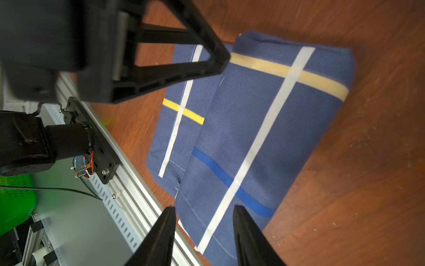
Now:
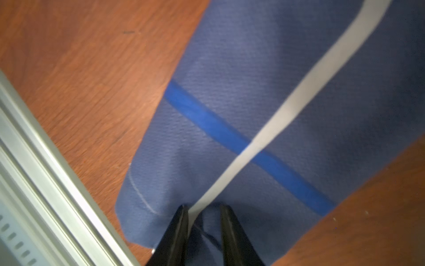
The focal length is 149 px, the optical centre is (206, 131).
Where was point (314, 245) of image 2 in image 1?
[308, 249]
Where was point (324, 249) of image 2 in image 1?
[317, 251]
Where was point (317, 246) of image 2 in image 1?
[311, 249]
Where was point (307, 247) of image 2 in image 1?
[304, 250]
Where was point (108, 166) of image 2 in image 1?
hidden
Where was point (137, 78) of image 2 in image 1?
hidden
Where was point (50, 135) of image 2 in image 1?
[155, 192]
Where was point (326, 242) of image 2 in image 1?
[315, 246]
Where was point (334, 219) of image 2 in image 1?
[314, 229]
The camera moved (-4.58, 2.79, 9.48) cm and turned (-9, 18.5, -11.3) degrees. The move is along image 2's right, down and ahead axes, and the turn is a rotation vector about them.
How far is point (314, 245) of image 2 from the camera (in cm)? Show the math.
Match in image 1: (308, 249)
Lens distortion: small, but non-square pixels can throw off triangulation
Depth ≈ 10.3 cm
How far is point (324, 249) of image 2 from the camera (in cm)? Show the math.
Match in image 1: (317, 251)
Lens distortion: small, but non-square pixels can throw off triangulation
Depth ≈ 10.2 cm
